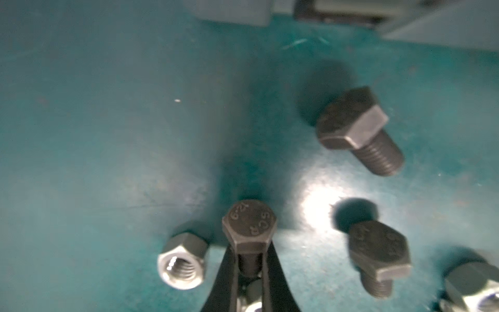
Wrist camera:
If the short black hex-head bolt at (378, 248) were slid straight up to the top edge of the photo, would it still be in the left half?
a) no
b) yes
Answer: a) no
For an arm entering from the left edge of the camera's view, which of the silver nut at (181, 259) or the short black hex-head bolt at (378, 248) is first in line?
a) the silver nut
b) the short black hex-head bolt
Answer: a) the silver nut
